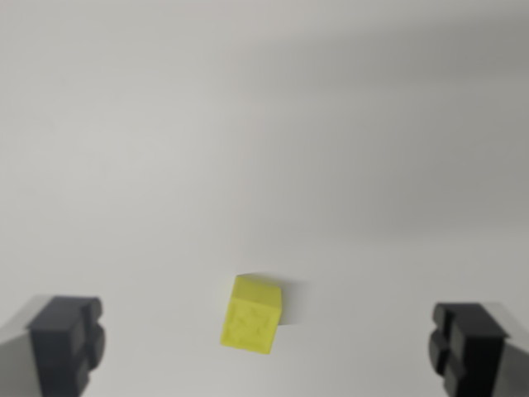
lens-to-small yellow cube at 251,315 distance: 43.0 cm
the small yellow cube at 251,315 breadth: 5.7 cm
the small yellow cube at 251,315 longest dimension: 8.1 cm
